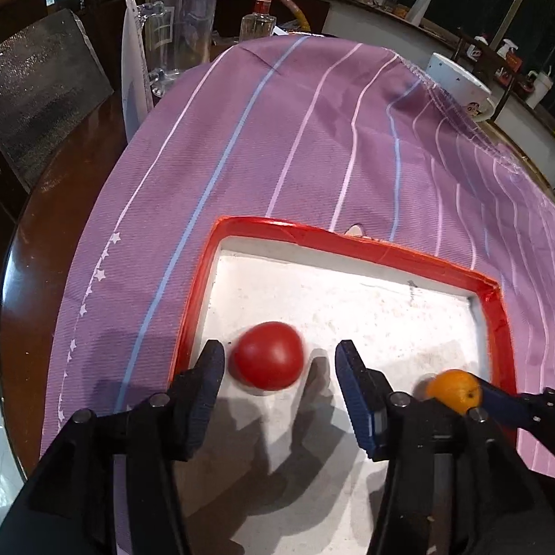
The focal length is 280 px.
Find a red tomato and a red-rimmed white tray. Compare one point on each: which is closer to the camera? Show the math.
Red tomato: pixel (268, 361), depth ≈ 10.6 cm
Red-rimmed white tray: pixel (353, 242), depth ≈ 14.4 cm
Compare the depths: 10.6 < 14.4
Closer: red tomato
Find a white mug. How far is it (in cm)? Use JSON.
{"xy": [460, 86], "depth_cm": 23.7}
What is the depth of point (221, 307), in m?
0.141
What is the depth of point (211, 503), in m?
0.095
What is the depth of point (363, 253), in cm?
15.1
